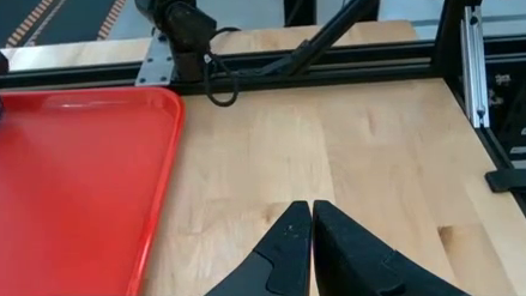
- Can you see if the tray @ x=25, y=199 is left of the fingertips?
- Yes.
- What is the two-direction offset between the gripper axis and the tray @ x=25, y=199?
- Aligning the claw with the tray @ x=25, y=199 in the end effector's frame takes 29.8 centimeters to the left and 14.5 centimeters down.
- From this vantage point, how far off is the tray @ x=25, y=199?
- The z-distance from the camera to the tray @ x=25, y=199 is 44.3 centimeters.
